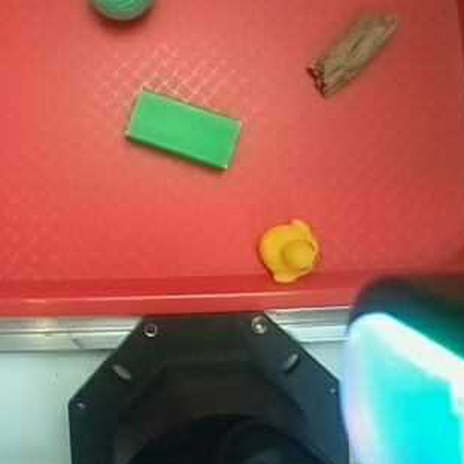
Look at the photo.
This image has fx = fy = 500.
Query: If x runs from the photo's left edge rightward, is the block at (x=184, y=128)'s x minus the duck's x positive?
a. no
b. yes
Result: a
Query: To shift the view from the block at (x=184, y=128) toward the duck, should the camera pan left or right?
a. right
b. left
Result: a
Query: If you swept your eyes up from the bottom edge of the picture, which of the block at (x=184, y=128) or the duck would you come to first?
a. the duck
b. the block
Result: a
